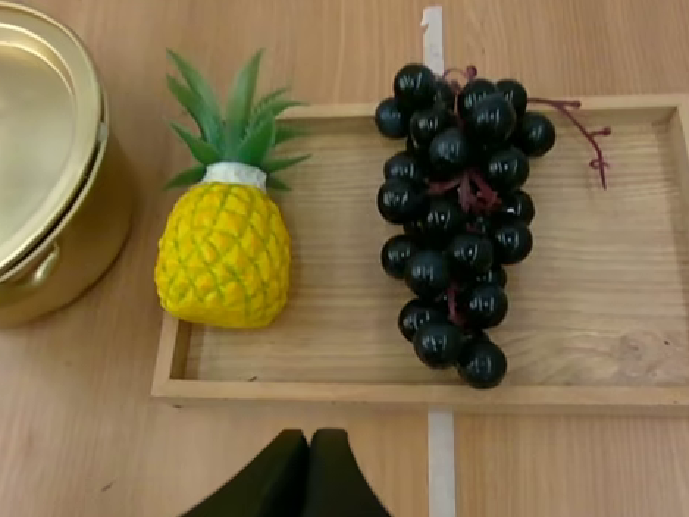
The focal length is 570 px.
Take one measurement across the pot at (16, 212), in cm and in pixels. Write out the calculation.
Real size ≈ 16.1 cm
Edges: (16, 5), (16, 323)
Apparent size = 323 − 5 = 318 px
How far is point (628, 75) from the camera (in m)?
0.322
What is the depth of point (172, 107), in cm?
34.8
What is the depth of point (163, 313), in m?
0.302
